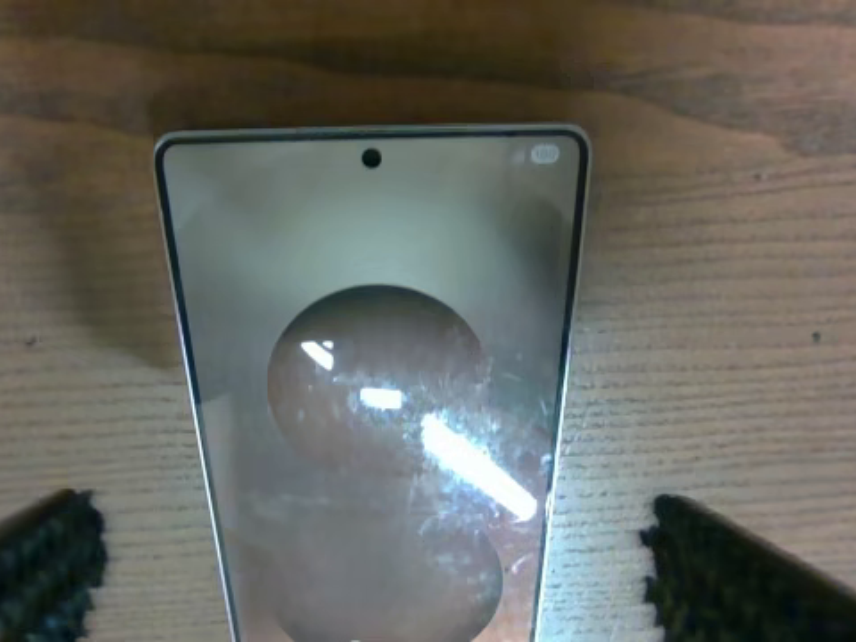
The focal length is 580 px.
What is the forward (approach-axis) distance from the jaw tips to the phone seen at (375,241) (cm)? 3.6 centimeters.
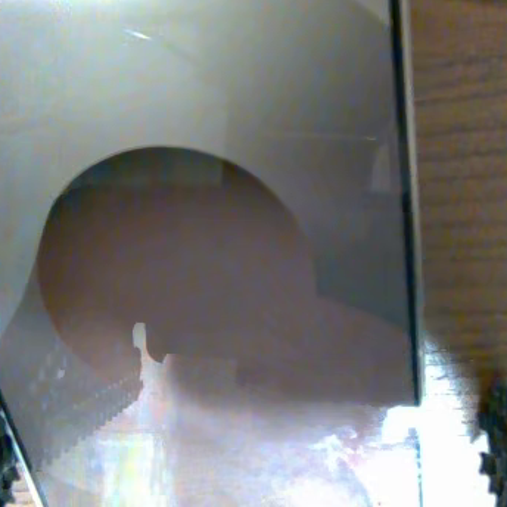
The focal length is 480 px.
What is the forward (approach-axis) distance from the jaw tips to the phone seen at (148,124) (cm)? 0.8 centimeters.
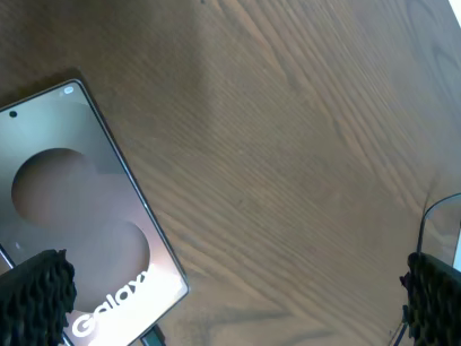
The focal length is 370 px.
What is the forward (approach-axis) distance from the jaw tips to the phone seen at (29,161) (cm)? 9.9 centimeters.
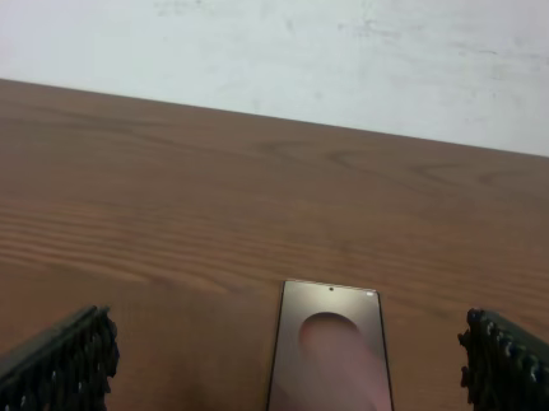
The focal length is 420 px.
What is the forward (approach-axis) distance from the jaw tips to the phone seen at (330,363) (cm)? 12.5 centimeters.
